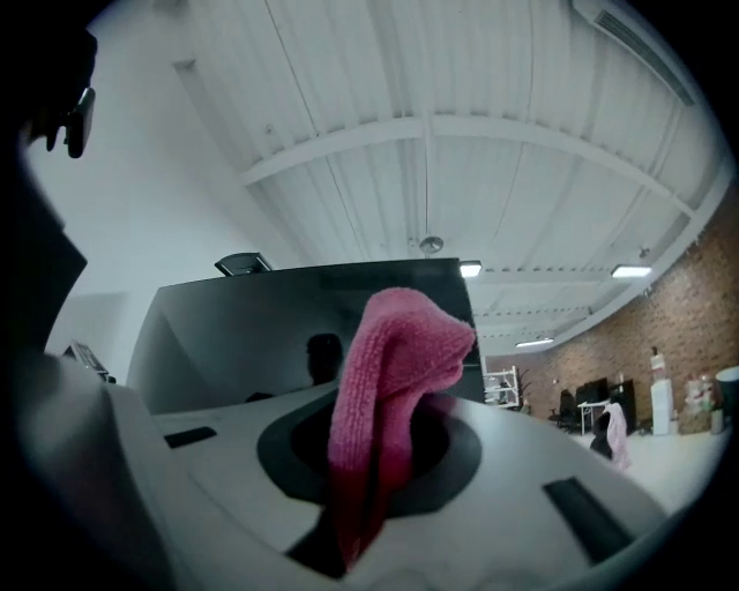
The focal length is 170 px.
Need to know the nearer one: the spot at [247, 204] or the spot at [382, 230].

the spot at [247, 204]

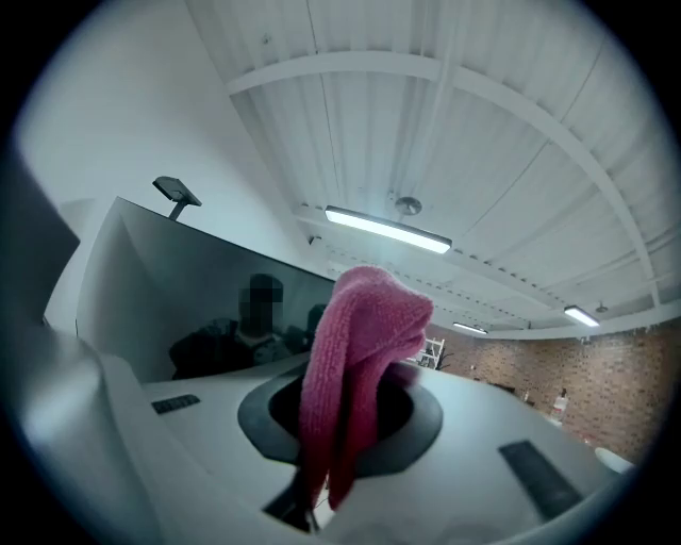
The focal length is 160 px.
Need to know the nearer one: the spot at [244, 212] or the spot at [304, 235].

the spot at [244, 212]

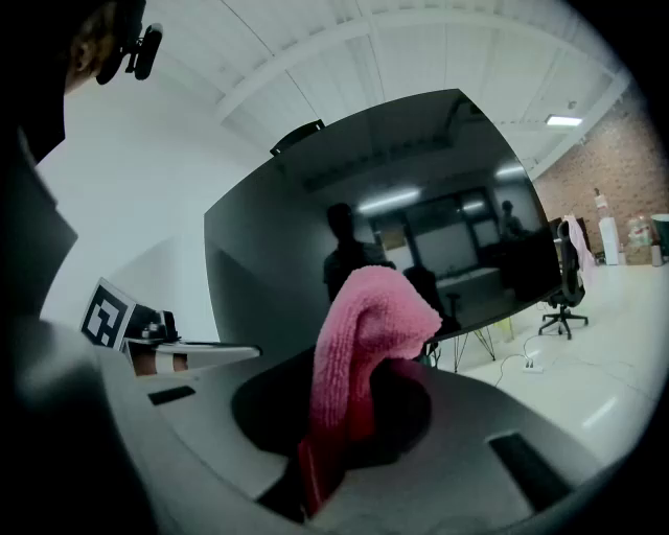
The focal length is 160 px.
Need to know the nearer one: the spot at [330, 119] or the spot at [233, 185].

the spot at [233, 185]

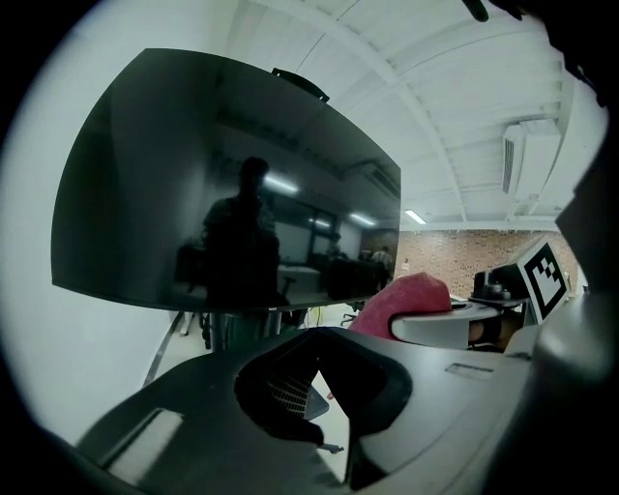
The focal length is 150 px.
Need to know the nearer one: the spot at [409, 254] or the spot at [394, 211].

the spot at [394, 211]

